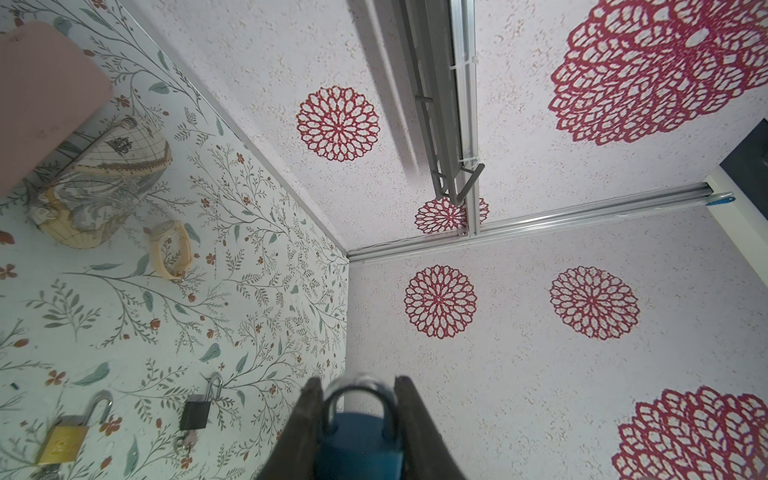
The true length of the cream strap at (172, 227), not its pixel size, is 3 inches.
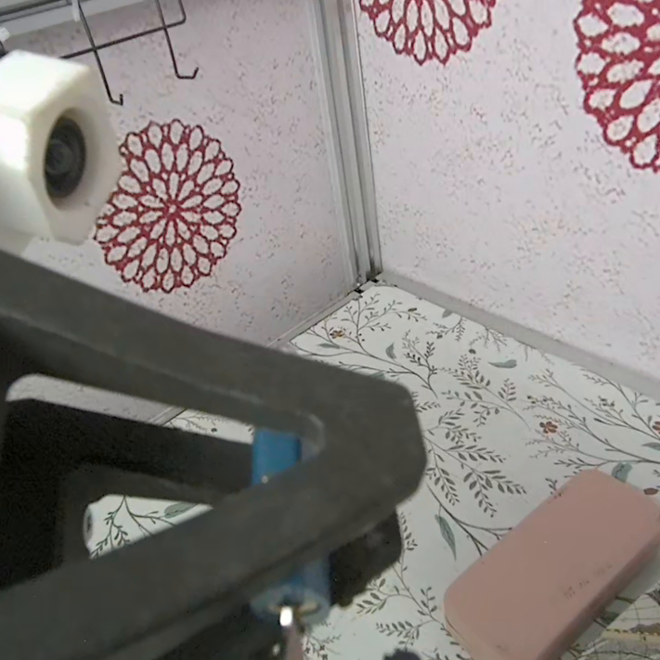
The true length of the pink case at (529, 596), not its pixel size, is 6 inches.
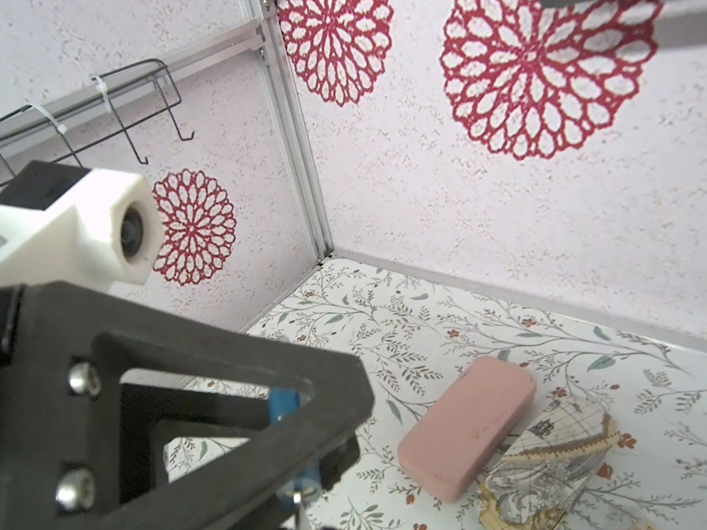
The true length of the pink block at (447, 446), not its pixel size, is 6 inches.
